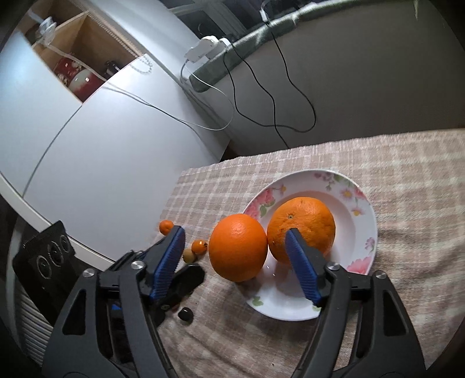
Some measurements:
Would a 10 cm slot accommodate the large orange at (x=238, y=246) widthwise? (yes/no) yes
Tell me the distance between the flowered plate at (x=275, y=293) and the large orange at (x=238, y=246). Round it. From the flowered plate at (x=275, y=293) to the large orange at (x=238, y=246) it is 7 cm.
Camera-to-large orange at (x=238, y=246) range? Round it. The estimated depth of the large orange at (x=238, y=246) from the camera is 16 cm.
